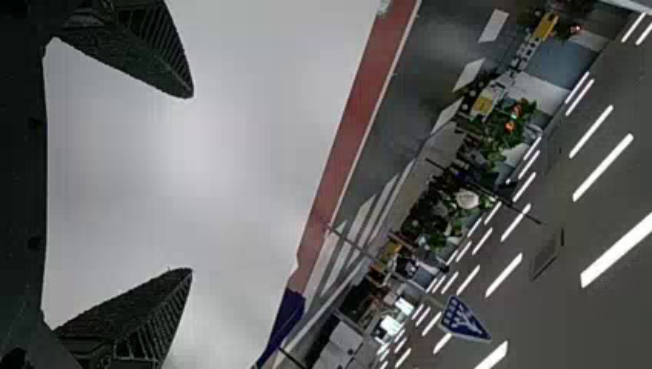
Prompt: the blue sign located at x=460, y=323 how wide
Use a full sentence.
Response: The blue sign located at x=460, y=323 is roughly 0.46 meters across.

